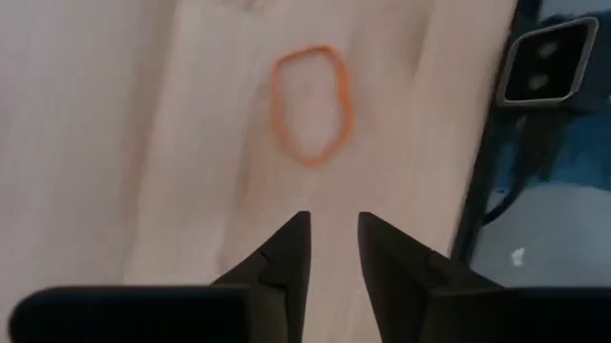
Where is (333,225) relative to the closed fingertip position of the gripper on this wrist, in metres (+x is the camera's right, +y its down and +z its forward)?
(0.005, 0.012, 0.078)

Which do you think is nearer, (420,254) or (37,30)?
(420,254)

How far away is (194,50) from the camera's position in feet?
0.520

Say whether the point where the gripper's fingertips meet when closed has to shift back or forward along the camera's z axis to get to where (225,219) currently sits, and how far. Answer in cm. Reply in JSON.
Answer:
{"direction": "forward", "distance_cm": 6.3}

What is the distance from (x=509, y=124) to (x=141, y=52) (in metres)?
0.226

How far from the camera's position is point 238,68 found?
164mm

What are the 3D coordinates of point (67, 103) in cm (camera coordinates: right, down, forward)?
(-11.7, -3.5, 14.9)

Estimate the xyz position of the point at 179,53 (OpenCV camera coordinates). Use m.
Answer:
(-0.066, -0.062, 0.157)

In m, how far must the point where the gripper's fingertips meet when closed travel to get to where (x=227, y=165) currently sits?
0.084

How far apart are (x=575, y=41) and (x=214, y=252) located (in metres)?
0.232

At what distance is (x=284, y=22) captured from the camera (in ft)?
0.548

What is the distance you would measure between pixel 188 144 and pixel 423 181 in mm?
143

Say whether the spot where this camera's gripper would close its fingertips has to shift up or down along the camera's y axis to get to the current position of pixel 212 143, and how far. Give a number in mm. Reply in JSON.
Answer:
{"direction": "up", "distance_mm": 36}

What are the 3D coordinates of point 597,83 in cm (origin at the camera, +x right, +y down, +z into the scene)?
(15.7, -5.0, 16.6)

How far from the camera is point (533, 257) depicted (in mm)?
224

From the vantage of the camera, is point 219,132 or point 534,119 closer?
point 219,132

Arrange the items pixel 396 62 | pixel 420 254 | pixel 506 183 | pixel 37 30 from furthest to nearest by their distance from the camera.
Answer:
pixel 506 183
pixel 396 62
pixel 37 30
pixel 420 254

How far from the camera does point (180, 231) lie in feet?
0.550

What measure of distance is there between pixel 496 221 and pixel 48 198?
0.878 feet

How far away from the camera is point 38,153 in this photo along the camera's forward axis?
0.149 metres

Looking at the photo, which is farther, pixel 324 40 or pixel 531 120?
pixel 531 120

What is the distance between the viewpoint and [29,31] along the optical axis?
0.142 meters

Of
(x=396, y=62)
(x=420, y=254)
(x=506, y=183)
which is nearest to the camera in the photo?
(x=420, y=254)

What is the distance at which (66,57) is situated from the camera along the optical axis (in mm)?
147

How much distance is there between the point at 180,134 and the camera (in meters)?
0.162

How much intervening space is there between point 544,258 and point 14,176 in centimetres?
33.1

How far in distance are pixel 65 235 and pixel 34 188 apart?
0.027 metres
